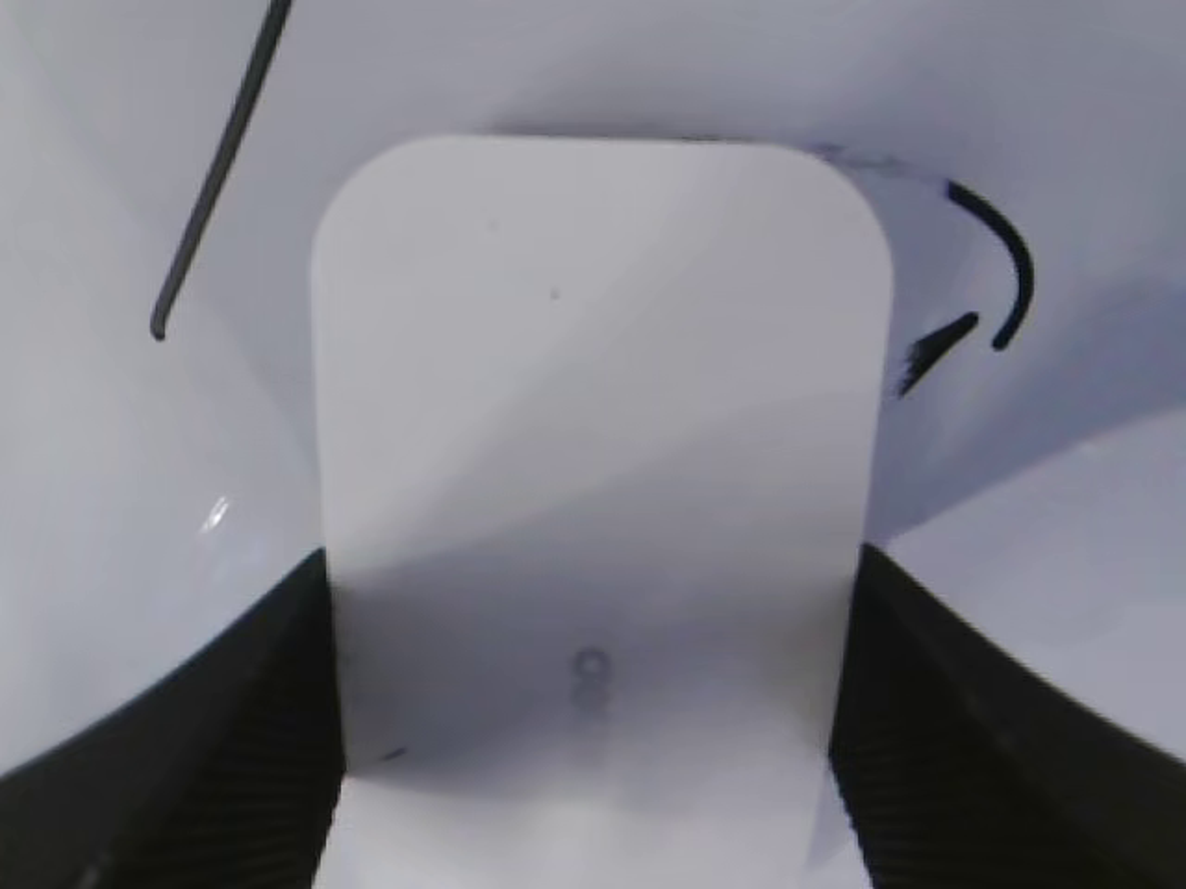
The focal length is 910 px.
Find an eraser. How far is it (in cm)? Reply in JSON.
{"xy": [593, 373], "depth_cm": 10.0}
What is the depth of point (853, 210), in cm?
9.7
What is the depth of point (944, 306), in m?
0.141
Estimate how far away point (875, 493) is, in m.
0.154
